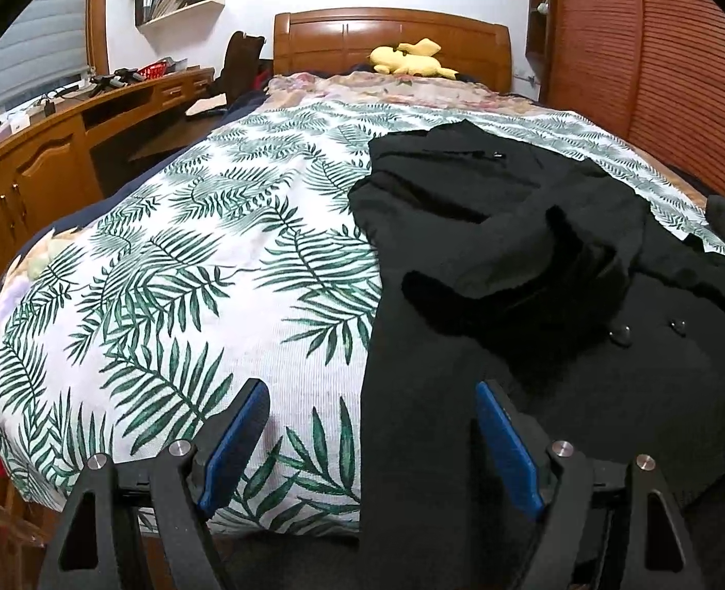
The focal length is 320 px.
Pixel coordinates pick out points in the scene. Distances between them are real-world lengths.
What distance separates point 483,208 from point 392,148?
195 millimetres

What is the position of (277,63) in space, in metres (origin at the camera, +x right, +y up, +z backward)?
(-0.490, 1.306, -1.414)

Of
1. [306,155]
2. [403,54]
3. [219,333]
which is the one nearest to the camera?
[219,333]

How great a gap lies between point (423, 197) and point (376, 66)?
146.9 centimetres

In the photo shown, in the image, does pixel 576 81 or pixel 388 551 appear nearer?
pixel 388 551

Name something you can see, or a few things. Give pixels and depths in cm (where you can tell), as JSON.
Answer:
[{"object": "cluttered wooden table", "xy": [69, 126]}, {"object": "yellow plush toy", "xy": [409, 59], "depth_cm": 130.6}, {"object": "black coat", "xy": [559, 276]}, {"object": "wooden headboard", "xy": [393, 39], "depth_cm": 135.6}, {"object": "bed", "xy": [198, 265], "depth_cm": 21.5}]

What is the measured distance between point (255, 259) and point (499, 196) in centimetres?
24.4

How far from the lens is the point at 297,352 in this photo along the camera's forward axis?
0.147 m

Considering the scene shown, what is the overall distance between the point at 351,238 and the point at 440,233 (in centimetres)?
7.1

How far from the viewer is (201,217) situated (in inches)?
11.61

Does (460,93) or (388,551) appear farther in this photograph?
(460,93)

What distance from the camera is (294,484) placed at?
107 millimetres

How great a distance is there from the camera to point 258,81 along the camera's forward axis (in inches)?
49.17

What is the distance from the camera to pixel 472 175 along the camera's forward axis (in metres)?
0.342

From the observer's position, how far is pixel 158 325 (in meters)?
0.165

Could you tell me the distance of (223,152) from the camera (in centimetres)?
49.2

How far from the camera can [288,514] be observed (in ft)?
0.342

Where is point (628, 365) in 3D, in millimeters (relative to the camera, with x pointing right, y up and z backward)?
(148, -38, -129)
